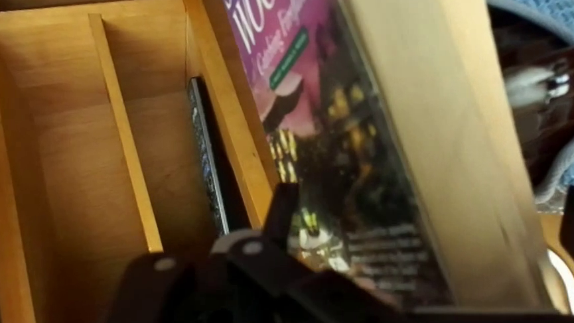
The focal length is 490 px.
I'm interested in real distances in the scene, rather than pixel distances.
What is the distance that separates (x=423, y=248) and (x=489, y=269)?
0.57 inches

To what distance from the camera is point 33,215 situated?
424 mm

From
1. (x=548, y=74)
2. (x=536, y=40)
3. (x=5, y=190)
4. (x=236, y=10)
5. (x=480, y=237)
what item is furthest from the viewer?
(x=5, y=190)

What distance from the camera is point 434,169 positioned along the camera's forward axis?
0.344 feet

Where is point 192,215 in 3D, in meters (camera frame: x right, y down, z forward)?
(-0.098, 0.057, 0.530)

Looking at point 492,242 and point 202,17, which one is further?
point 202,17

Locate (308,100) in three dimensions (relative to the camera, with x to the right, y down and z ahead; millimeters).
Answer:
(7, -19, 148)

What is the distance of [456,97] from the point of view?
10.8 cm

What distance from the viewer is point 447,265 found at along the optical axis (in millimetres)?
102

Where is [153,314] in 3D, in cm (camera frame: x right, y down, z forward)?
(-2.5, 2.8, 9.5)

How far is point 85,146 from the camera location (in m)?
0.549

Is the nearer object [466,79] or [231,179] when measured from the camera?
[466,79]

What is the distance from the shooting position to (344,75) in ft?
0.394

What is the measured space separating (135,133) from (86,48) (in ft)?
0.360

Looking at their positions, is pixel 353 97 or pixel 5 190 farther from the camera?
pixel 5 190

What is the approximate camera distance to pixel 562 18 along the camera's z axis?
169mm

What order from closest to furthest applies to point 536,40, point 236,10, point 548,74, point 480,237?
point 480,237, point 548,74, point 536,40, point 236,10

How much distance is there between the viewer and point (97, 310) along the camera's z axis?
19.22 inches

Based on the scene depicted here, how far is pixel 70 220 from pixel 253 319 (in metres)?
0.447

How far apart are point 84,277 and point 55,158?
131 millimetres

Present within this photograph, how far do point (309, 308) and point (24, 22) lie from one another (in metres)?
0.438

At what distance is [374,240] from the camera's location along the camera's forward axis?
0.128 m

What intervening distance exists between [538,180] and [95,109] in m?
0.497
